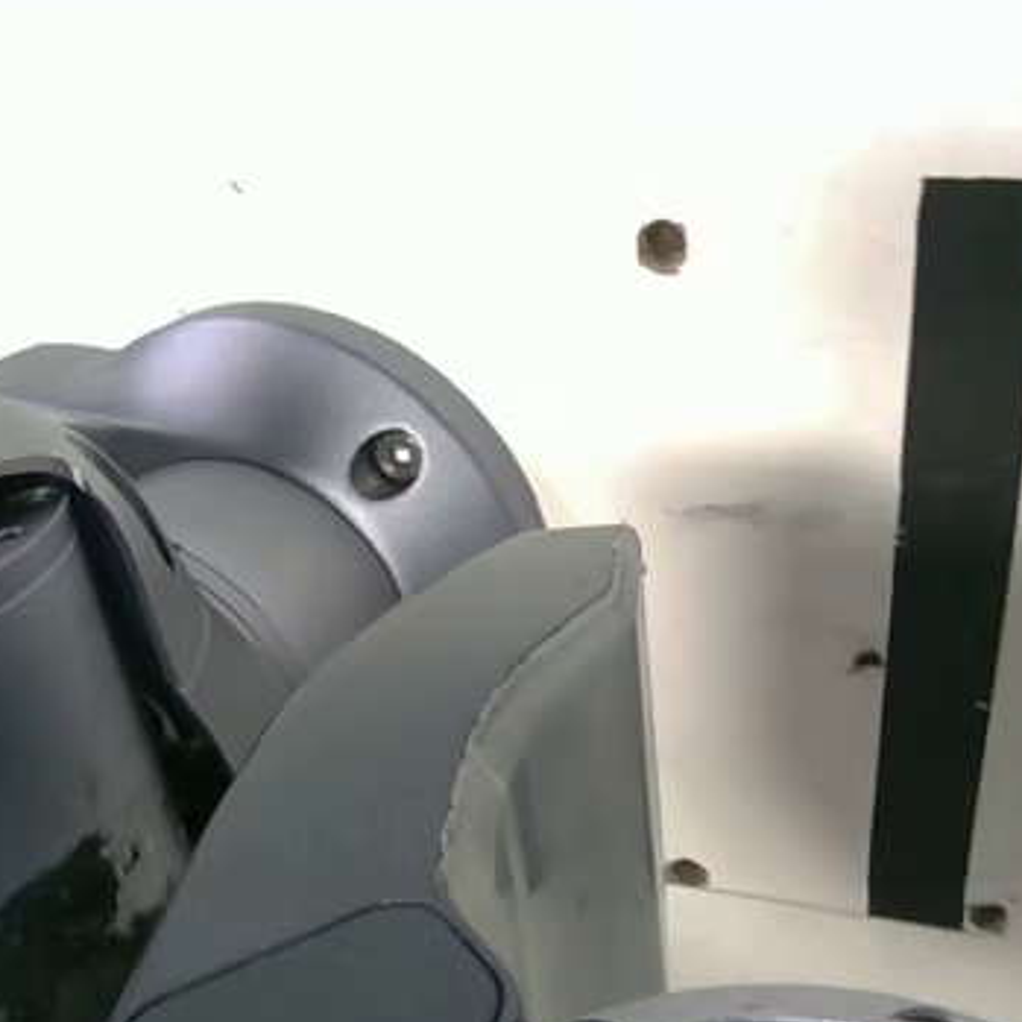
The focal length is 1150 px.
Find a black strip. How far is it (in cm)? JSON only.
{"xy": [982, 232], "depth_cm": 17.3}
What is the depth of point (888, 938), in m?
0.249
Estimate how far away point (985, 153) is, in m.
0.167
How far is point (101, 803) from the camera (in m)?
0.138
